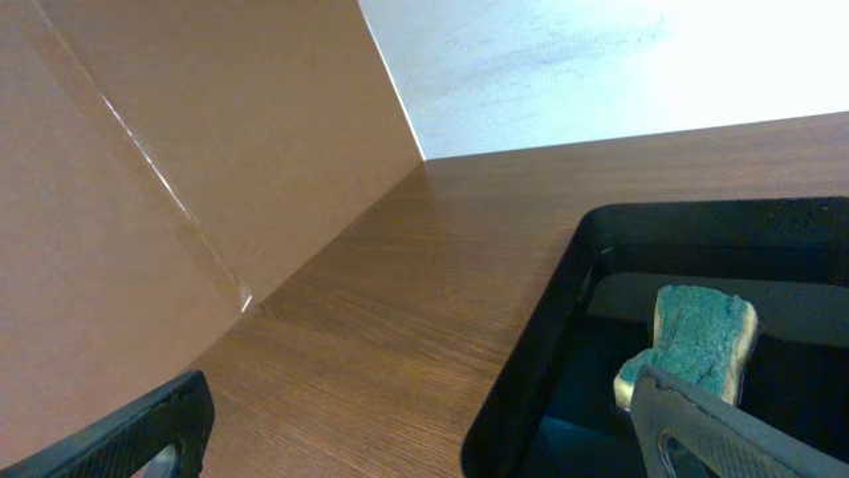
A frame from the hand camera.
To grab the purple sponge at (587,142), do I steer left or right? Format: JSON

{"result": null}

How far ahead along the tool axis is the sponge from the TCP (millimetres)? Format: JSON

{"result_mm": 127}

